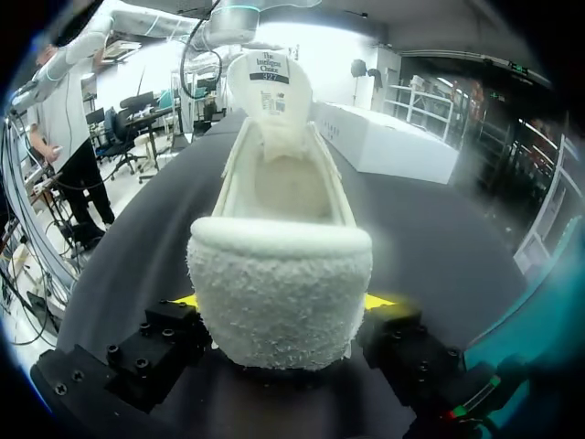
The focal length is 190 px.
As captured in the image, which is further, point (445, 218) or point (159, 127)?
point (159, 127)

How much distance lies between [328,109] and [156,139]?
4.300m

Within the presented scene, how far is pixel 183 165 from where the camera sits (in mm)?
334

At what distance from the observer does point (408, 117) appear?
308.1 cm

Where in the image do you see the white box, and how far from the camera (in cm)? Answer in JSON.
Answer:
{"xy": [393, 147], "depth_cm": 30.8}

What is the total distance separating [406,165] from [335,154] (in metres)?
0.162

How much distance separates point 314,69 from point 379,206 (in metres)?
4.609

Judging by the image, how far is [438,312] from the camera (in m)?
0.125

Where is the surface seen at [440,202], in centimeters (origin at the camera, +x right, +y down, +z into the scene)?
(29.8, -3.8, 28.6)

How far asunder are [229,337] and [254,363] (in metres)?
0.018

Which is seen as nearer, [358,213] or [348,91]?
[358,213]

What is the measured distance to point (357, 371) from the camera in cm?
9.6

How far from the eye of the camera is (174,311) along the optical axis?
64 mm

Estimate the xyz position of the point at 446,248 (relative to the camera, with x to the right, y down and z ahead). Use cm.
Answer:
(21.5, 3.5, 19.2)

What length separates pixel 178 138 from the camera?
1.582m

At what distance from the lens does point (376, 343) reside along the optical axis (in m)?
0.067

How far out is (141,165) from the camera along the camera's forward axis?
2120 mm

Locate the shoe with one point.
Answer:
(284, 192)

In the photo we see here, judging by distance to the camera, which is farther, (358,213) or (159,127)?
(159,127)
